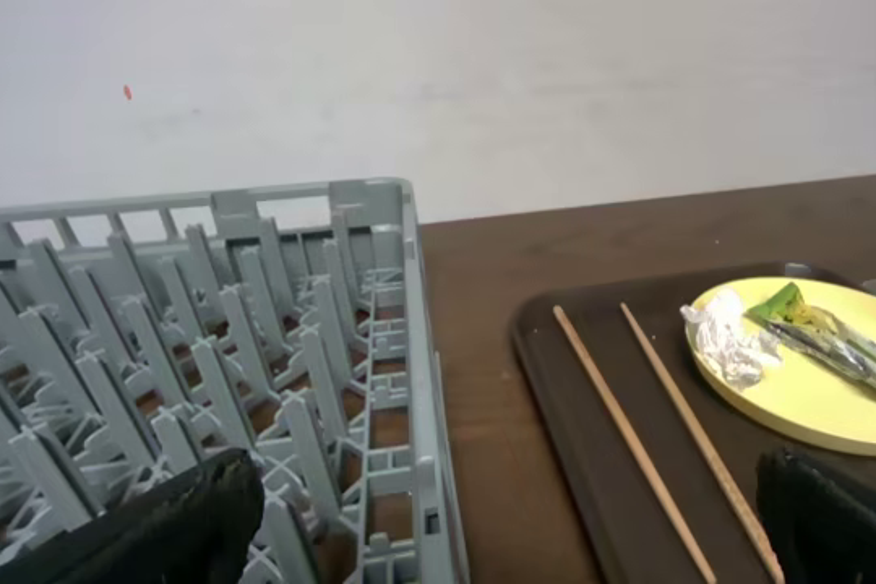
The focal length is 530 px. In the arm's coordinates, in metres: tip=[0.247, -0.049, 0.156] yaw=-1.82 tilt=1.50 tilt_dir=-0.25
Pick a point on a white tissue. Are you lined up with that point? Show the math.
White tissue: at (735, 351)
Spot straight below the gripper: below the image
Offset right in the image ≈ 0.167 m
Offset up in the image ≈ 0.244 m
Image right, in the arm's axes = (cos(yaw), sin(yaw)) = (cos(-1.82), sin(-1.82)) = (-0.247, -0.969)
Image up, in the arm's axes = (-sin(yaw), cos(yaw)) = (0.969, -0.247)
Move = offset right × image right + offset up × image up = 0.167 × (-0.247, -0.969) + 0.244 × (0.969, -0.247) = (0.195, -0.222) m
Goal = tip + move = (0.247, -0.049) + (0.195, -0.222) = (0.442, -0.271) m
Distance to move = √(0.195² + (-0.222)²) = 0.295 m
Lined up (within 0.02 m)? 0.295 ≥ 0.02, so no
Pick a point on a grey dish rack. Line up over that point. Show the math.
Grey dish rack: at (278, 343)
Spot straight below the gripper: below the image
Offset right in the image ≈ -0.170 m
Offset up in the image ≈ 0.255 m
Image right, in the arm's axes = (cos(yaw), sin(yaw)) = (cos(-1.82), sin(-1.82)) = (-0.247, -0.969)
Image up, in the arm's axes = (-sin(yaw), cos(yaw)) = (0.969, -0.247)
Move = offset right × image right + offset up × image up = -0.170 × (-0.247, -0.969) + 0.255 × (0.969, -0.247) = (0.289, 0.102) m
Goal = tip + move = (0.247, -0.049) + (0.289, 0.102) = (0.536, 0.053) m
Distance to move = √(0.289² + 0.102²) = 0.306 m
Lined up before the move (within 0.02 m)? 0.306 ≥ 0.02, so no
